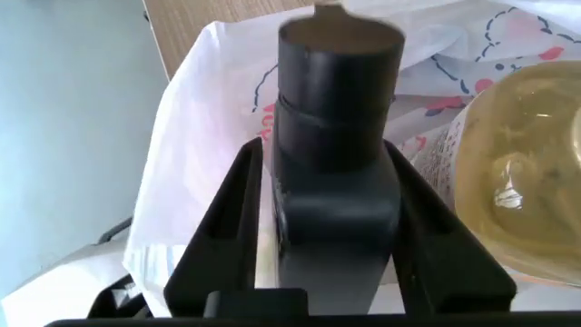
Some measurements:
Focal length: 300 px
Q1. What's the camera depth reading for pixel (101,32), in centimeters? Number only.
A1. 123.6

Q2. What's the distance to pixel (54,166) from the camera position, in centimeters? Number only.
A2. 105.6

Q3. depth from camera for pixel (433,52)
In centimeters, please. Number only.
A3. 19.9

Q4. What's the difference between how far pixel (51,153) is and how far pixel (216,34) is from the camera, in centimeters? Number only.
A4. 93.1

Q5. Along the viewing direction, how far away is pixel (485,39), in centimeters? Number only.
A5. 20.1

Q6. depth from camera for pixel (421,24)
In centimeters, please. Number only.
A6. 19.1

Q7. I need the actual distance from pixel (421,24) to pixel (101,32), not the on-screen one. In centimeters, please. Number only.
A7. 143.8

